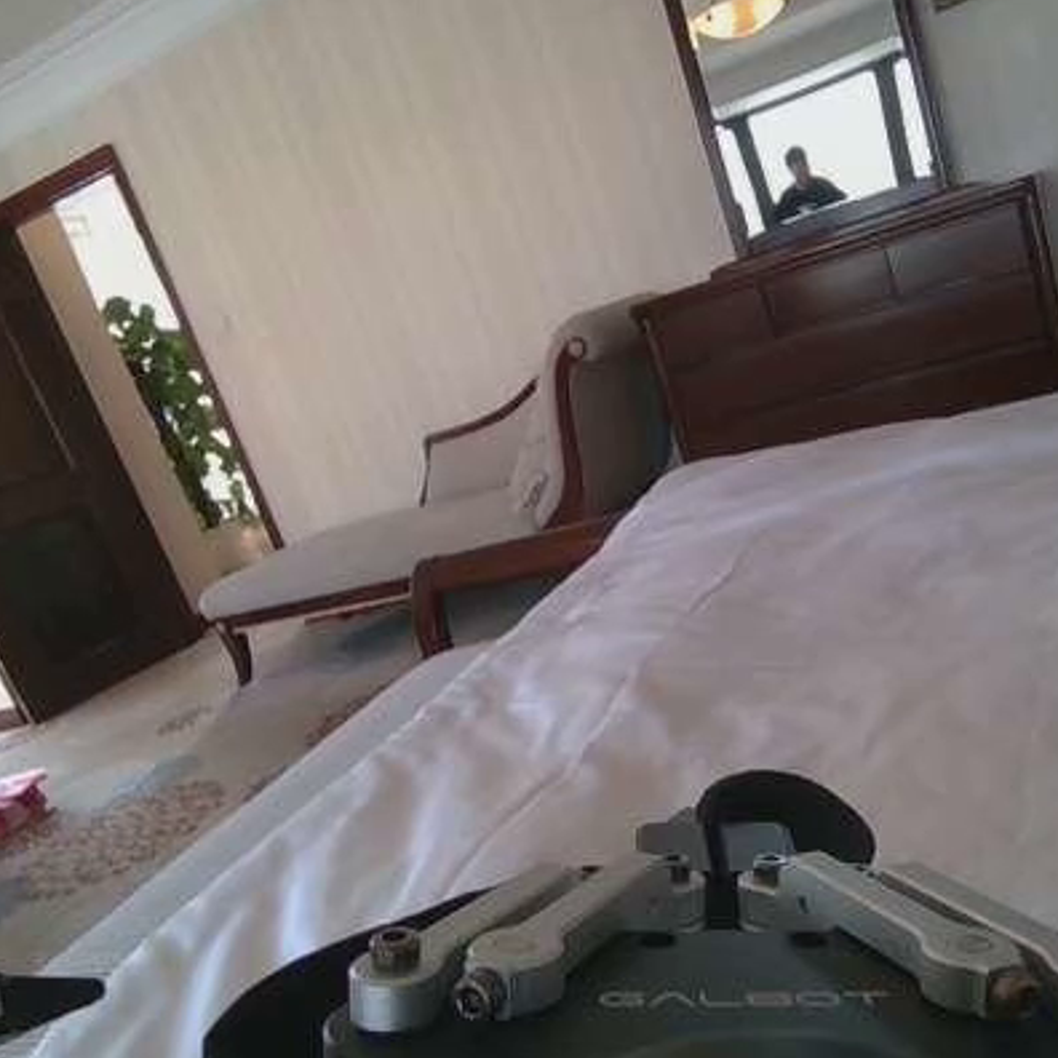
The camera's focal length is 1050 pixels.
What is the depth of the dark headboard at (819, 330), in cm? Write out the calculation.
True size ≈ 112.4 cm
Edges: (656, 365), (1053, 280)
Size in the image = sqrt((1053 - 656)^2 + (365 - 280)^2) = 406 px
Distance from the camera = focal length * true size / size in the image = 1050 * 112.4 / 406 = 290.7 cm
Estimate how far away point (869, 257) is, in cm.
281.3
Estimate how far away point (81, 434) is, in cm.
470.7
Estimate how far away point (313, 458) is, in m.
4.343
